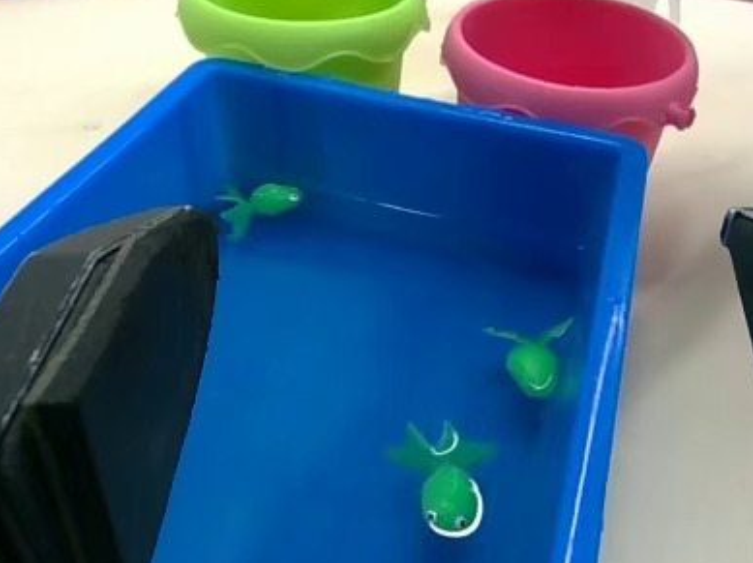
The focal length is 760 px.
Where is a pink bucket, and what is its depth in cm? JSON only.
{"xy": [568, 57], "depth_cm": 36.2}
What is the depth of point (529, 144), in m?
0.288
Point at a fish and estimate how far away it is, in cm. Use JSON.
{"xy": [451, 502], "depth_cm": 21.3}
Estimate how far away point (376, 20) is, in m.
0.323
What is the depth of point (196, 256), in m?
0.089
